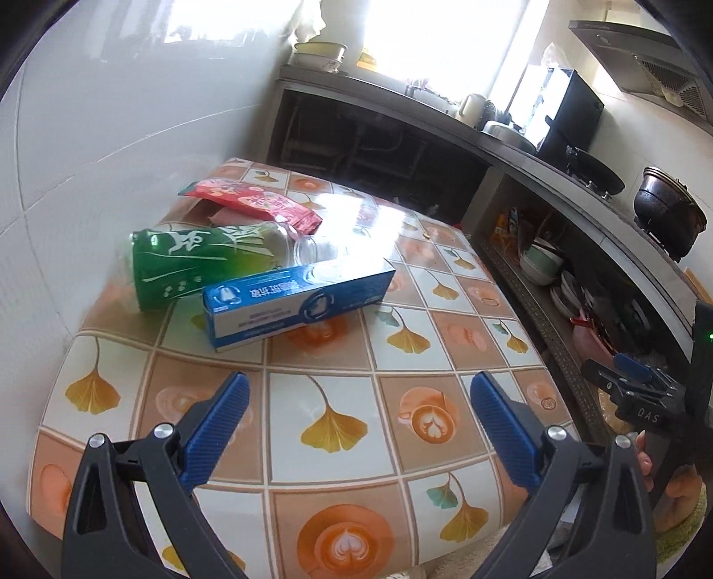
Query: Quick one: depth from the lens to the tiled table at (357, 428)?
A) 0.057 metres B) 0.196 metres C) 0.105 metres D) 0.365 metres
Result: B)
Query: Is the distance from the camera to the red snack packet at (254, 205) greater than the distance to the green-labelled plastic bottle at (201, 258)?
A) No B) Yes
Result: B)
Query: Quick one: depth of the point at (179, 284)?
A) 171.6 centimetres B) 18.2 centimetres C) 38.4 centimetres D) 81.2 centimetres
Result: B)
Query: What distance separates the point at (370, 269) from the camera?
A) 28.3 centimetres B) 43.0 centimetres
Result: A)
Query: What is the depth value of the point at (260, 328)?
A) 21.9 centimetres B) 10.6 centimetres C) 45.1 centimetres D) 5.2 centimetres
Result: A)
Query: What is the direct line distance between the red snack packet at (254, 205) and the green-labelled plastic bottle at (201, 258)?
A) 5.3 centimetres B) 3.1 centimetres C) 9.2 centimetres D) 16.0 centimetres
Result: D)
